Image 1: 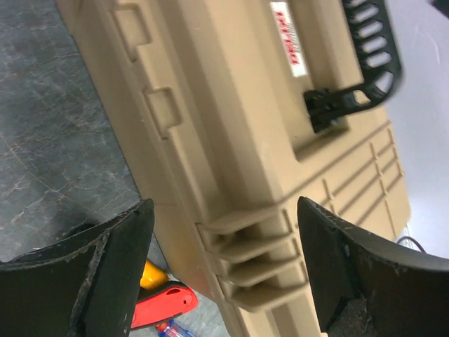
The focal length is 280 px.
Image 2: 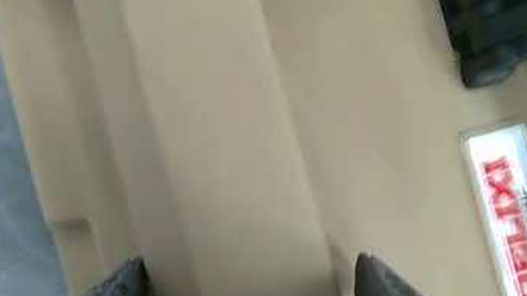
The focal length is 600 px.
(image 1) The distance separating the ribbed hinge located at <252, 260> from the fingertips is 5 centimetres.
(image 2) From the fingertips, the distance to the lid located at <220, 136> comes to 4 centimetres.
